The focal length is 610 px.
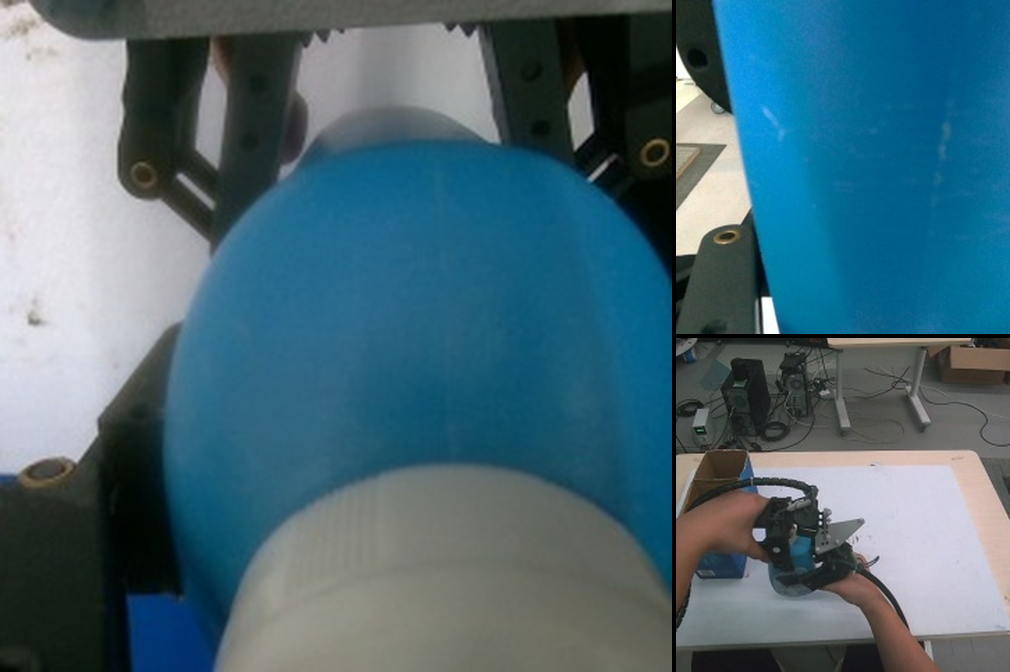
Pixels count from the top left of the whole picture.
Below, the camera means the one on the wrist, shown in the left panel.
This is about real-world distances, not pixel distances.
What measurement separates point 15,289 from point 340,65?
0.178 m

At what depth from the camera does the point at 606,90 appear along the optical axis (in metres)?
0.108

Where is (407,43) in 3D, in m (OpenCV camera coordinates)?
(0.028, -0.115, 0.239)

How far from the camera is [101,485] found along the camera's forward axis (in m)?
0.072

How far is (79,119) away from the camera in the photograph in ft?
0.833

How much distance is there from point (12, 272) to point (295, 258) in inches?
9.98

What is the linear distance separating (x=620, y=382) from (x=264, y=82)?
0.253ft

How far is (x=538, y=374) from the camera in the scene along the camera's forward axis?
64 millimetres

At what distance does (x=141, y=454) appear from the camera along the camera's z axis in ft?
0.261

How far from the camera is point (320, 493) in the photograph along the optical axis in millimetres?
64

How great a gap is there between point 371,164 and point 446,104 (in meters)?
0.193

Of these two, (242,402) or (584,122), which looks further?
(584,122)

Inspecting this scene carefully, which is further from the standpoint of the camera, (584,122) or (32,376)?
(32,376)

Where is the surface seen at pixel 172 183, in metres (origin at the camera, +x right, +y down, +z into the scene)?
(-0.032, -0.030, 0.118)

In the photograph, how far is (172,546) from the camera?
7.9 cm

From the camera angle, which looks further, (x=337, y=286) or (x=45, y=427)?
(x=45, y=427)

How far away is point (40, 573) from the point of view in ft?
0.189

